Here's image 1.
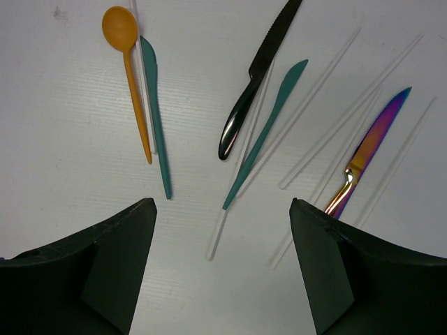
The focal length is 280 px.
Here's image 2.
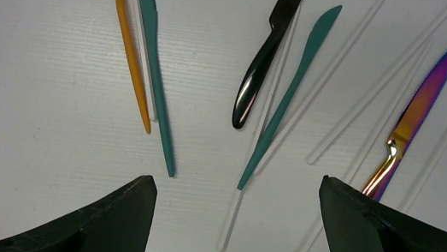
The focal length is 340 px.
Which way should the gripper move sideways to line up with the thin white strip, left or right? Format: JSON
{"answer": "right"}

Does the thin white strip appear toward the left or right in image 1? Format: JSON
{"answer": "right"}

